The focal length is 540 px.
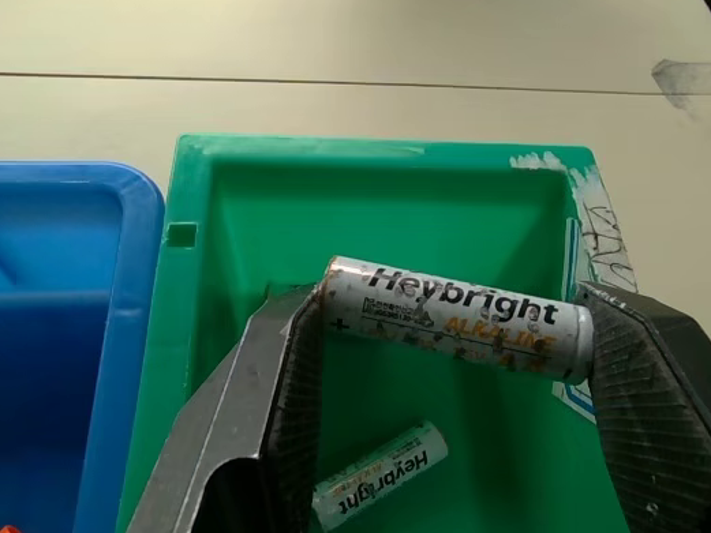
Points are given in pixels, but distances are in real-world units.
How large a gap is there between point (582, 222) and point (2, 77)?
0.845ft

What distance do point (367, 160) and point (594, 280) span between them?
0.222ft

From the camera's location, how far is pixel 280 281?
180 mm

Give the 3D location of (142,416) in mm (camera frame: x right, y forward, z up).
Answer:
(-44, 112, -31)

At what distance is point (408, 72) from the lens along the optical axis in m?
0.286

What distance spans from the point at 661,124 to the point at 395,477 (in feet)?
0.817

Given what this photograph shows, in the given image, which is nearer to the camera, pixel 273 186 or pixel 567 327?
pixel 567 327

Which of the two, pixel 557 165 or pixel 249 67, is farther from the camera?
pixel 249 67

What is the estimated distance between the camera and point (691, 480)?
6.0 cm

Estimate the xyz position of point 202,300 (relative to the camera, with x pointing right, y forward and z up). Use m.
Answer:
(-0.037, 0.132, -0.008)

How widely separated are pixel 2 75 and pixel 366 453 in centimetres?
23.5

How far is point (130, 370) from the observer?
0.414 ft

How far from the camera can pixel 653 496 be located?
0.222 feet

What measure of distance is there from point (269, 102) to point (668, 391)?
0.232 metres

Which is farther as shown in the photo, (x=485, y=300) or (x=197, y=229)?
(x=197, y=229)

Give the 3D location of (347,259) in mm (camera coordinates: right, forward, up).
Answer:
(-2, 102, 1)

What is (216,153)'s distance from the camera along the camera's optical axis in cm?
14.6

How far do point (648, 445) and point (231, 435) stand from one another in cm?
5.3

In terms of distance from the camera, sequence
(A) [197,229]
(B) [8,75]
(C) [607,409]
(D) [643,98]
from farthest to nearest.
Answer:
1. (D) [643,98]
2. (B) [8,75]
3. (A) [197,229]
4. (C) [607,409]

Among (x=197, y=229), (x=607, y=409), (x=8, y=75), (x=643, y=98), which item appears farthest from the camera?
(x=643, y=98)

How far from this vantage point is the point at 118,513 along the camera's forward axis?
11.1 cm

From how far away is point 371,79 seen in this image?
0.279 meters

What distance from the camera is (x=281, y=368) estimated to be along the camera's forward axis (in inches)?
2.70
